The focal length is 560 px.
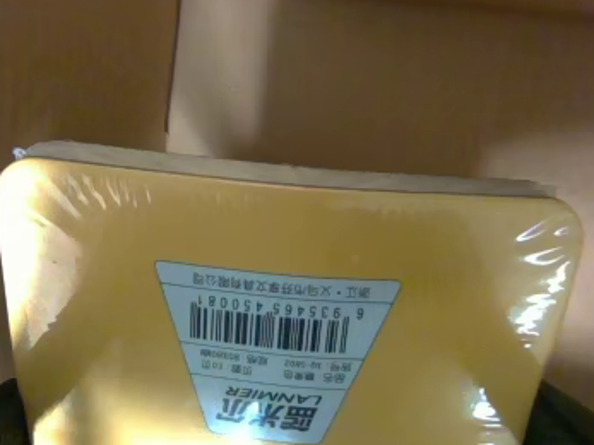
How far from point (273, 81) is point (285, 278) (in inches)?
3.42

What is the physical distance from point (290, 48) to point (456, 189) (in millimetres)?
87

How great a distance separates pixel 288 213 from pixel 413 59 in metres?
0.087

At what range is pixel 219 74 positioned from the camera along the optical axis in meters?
0.146

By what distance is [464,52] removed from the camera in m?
0.137

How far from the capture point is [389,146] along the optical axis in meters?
0.144

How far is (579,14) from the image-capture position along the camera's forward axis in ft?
0.421

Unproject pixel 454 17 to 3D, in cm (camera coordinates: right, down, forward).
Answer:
(3.8, -5.0, 13.7)

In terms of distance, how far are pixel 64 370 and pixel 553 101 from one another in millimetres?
122

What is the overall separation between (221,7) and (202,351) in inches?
4.01

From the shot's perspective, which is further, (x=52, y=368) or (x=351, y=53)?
(x=351, y=53)

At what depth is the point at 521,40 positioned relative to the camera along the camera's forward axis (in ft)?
0.443

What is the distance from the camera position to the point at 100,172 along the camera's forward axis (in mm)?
66

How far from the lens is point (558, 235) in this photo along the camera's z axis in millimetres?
69

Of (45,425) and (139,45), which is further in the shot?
(139,45)

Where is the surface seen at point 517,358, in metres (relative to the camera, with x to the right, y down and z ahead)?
(0.029, 0.018, 0.074)

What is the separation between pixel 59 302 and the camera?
71mm

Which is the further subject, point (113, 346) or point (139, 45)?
point (139, 45)

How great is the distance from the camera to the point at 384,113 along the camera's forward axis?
14.2 centimetres

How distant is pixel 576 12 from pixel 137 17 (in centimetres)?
9.8

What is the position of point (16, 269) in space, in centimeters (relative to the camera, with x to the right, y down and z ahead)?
(-3.7, 0.6, 7.1)
